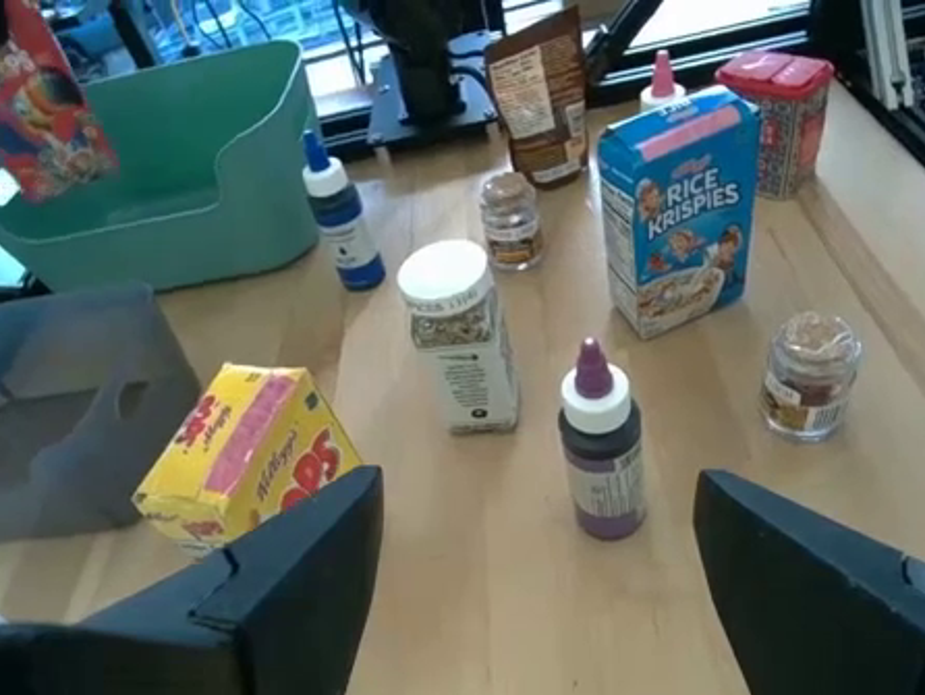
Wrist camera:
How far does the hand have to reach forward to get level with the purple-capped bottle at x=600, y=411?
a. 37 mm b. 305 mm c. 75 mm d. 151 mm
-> d
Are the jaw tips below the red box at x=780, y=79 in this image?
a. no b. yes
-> b
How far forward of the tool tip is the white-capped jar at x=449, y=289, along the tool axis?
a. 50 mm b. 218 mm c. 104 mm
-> b
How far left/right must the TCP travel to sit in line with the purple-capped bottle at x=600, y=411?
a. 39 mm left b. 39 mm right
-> b
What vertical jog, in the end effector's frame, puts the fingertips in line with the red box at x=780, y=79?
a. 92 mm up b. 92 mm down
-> a
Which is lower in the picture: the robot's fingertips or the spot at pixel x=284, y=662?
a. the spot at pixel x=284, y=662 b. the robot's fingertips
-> a
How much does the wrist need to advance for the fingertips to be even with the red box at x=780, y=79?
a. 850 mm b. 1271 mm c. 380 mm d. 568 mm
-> c
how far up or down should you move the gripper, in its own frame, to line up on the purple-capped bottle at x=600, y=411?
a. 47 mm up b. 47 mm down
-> b
